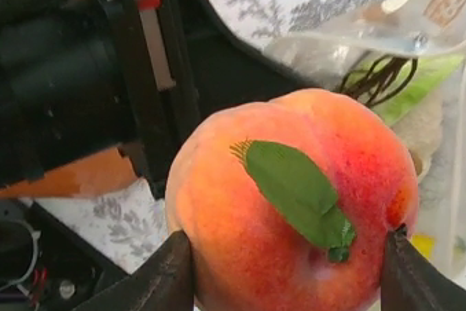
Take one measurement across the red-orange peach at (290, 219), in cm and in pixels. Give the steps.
Actual size ≈ 6.3 cm
Endpoints: (193, 252), (416, 177)
Apparent size = √((416 - 193)² + (252 - 177)²) = 235 px
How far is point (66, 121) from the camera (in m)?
0.18
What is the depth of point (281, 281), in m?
0.13
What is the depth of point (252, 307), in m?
0.13
